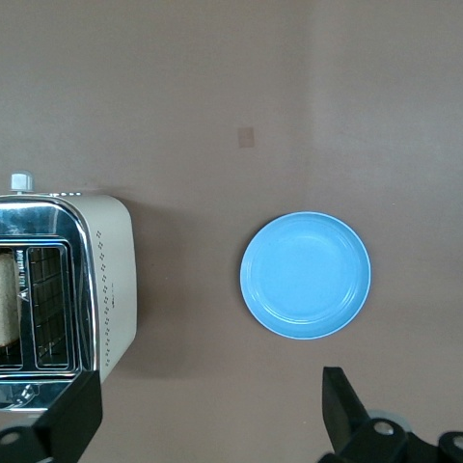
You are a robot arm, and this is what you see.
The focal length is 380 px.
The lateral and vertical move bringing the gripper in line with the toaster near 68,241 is 172 mm to the left and 35 mm up.
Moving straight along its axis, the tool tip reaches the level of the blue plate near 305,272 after 416 mm.
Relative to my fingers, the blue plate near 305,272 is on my right.
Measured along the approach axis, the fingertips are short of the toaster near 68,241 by 238 mm.
